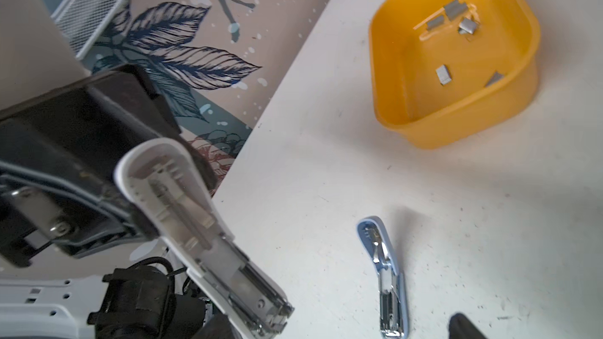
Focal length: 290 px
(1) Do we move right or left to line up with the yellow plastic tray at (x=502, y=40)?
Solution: Relative to the end effector, the yellow plastic tray at (x=502, y=40) falls on the right.
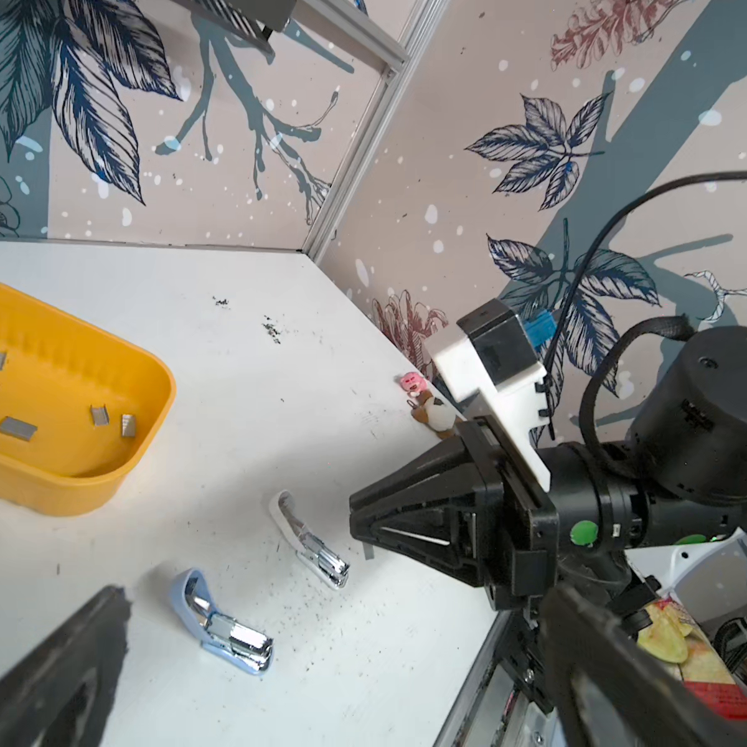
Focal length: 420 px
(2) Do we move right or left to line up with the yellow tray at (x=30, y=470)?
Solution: Relative to the end effector, the yellow tray at (x=30, y=470) falls on the left.
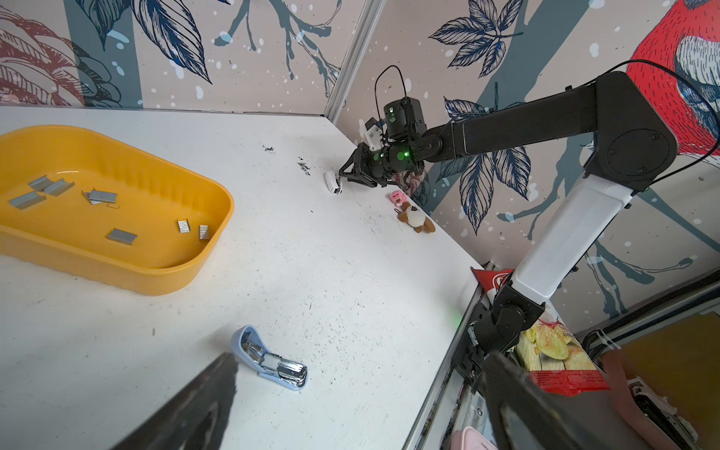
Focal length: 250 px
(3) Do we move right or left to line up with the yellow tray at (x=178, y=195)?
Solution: Relative to the end effector, the yellow tray at (x=178, y=195) falls on the left.
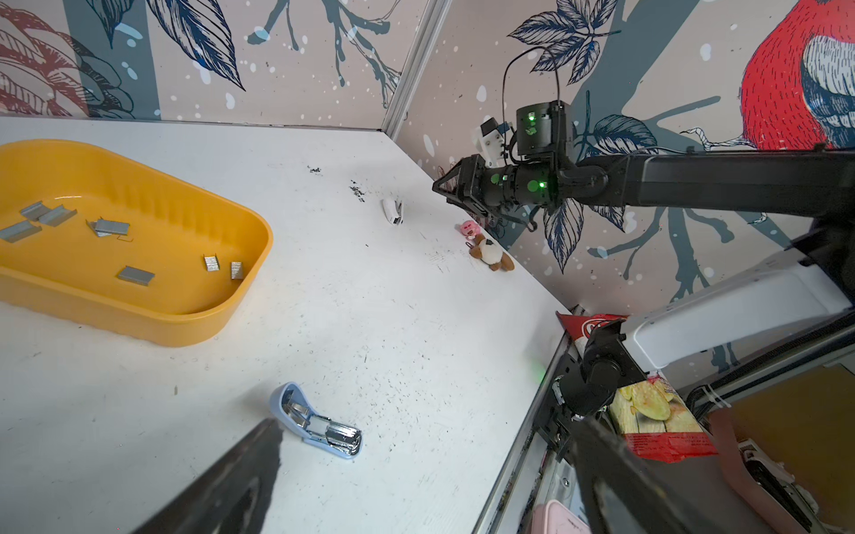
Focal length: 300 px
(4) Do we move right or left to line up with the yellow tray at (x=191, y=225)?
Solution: Relative to the end effector, the yellow tray at (x=191, y=225) falls on the left.
